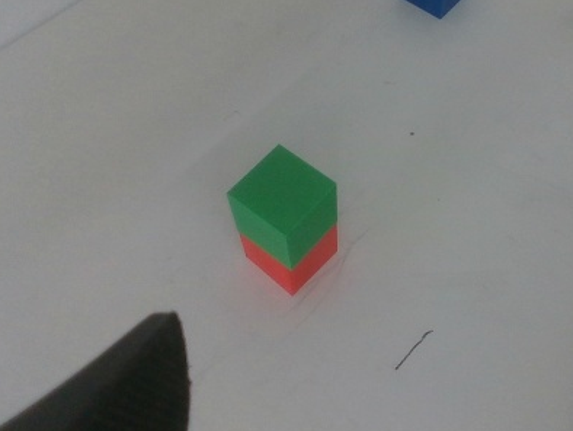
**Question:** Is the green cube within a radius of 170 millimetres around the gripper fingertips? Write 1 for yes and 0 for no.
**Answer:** 0

